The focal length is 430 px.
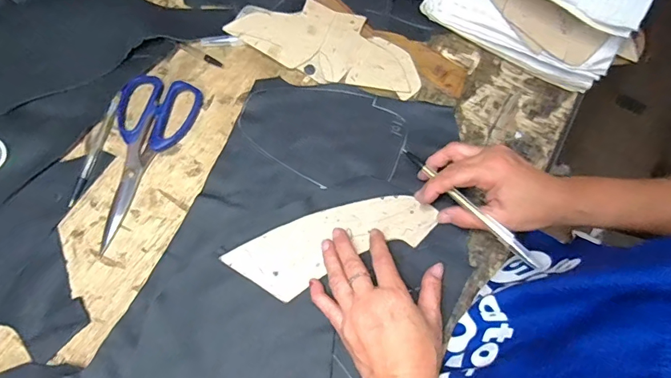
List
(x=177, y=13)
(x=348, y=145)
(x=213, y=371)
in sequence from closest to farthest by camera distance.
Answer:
(x=213, y=371)
(x=348, y=145)
(x=177, y=13)

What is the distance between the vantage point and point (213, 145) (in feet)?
1.45

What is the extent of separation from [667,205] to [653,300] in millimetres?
155

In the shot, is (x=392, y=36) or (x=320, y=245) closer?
(x=320, y=245)

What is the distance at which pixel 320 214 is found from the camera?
0.41 m

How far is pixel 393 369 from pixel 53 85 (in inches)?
16.88

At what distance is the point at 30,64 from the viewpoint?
45.2 centimetres

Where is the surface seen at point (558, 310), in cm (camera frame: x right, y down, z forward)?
(14.5, 7.9, 28.2)

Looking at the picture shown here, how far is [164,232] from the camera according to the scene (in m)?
0.41

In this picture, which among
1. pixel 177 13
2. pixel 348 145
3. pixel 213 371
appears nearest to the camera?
pixel 213 371

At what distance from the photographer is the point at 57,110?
17.34 inches

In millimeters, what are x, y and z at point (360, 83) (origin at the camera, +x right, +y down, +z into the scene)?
(27, -114, 463)

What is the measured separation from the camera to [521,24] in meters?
0.46

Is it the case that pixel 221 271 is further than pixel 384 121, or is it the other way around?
pixel 384 121

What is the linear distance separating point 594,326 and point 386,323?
142mm

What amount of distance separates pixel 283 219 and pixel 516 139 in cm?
25.2

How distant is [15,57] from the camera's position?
17.98 inches

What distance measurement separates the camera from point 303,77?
1.536ft

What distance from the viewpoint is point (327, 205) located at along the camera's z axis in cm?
41.7

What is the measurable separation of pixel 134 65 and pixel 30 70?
10.4 centimetres

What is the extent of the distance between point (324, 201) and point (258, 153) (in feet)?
0.27

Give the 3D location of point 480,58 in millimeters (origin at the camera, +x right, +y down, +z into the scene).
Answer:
(161, -145, 480)

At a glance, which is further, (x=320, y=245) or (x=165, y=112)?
(x=165, y=112)
